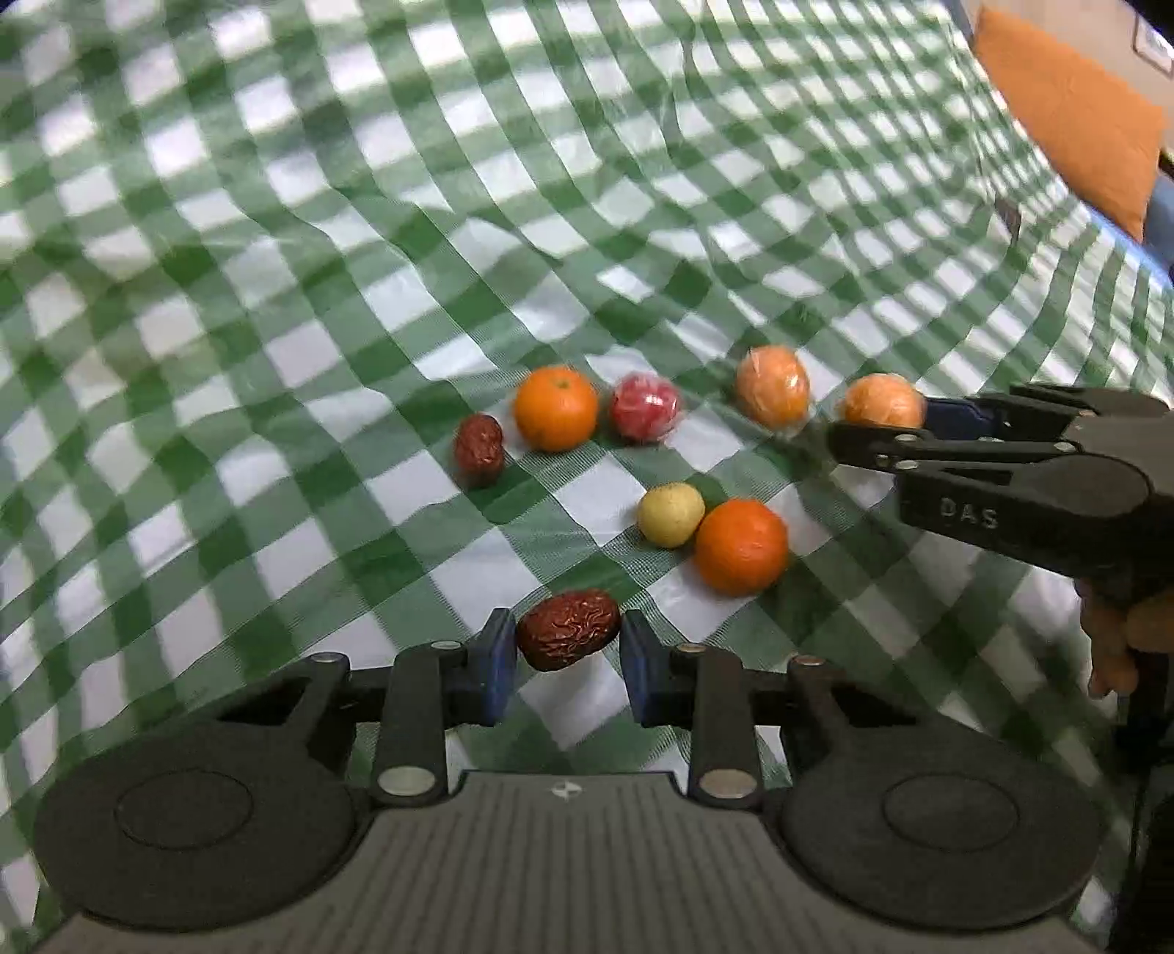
- If the two objects were slid sideways until they lined up along the camera's line of sight, which would be blocked from view, the small yellow fruit @ (670, 511) or the wrinkled dark red date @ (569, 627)?
(1) the small yellow fruit
(2) the wrinkled dark red date
- 1
- For someone looking through this camera's viewfinder, is the wrinkled green-checked cloth @ (291, 236) on their right or left?
(1) left
(2) right
- 1
